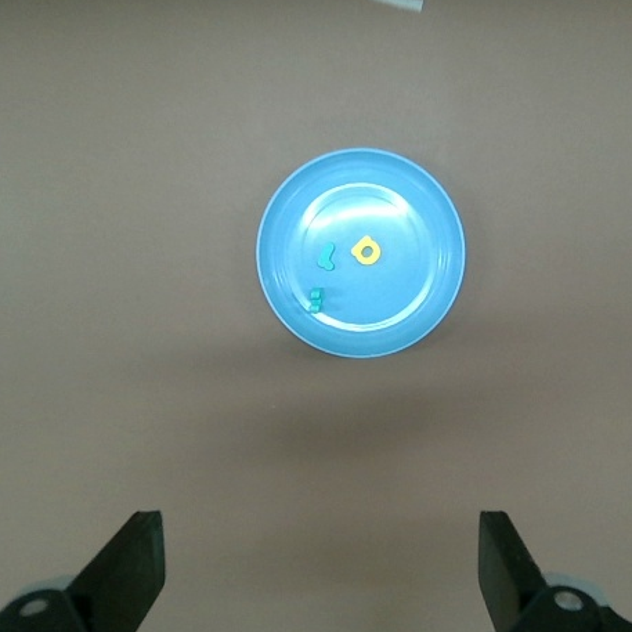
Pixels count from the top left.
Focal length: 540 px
Is it a move to the right to line the TCP up with the blue plate near (360,237)? Return a boolean. Answer: true
Up or down in my own frame, to aim at the blue plate near (360,237)? Answer: up
What's the approach-axis offset to the blue plate near (360,237) from the fingertips? Answer: 0.369m
